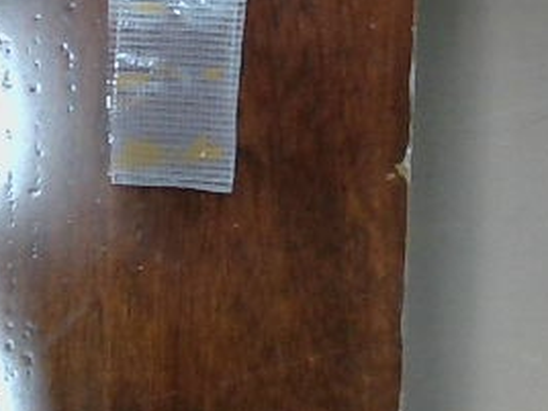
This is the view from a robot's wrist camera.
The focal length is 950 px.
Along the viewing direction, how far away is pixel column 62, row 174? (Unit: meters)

0.232 meters

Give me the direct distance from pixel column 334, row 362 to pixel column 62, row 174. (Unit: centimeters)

8.4 centimeters

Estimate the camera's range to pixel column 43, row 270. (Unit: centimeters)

23.8 centimeters

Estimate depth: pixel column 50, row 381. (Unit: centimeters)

24.5 centimeters

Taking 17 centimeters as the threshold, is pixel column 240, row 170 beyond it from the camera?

yes

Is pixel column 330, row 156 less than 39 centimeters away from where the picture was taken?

yes

